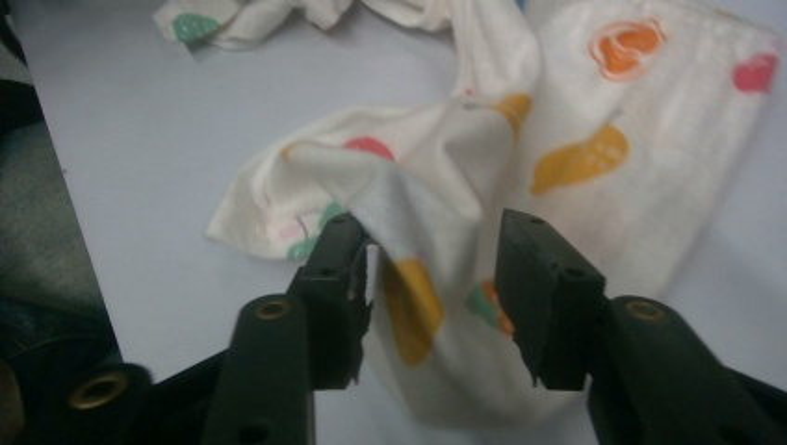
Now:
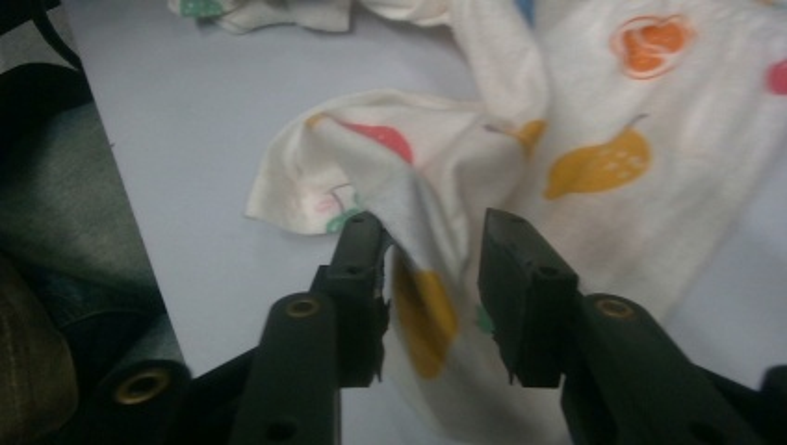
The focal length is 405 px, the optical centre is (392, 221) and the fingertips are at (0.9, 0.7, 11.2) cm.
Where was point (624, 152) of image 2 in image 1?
[604, 146]
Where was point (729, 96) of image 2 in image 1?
[700, 92]
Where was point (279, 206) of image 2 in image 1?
[242, 230]
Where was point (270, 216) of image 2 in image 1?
[231, 237]
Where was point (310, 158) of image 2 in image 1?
[279, 188]
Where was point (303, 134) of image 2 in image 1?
[275, 163]
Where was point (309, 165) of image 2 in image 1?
[277, 195]
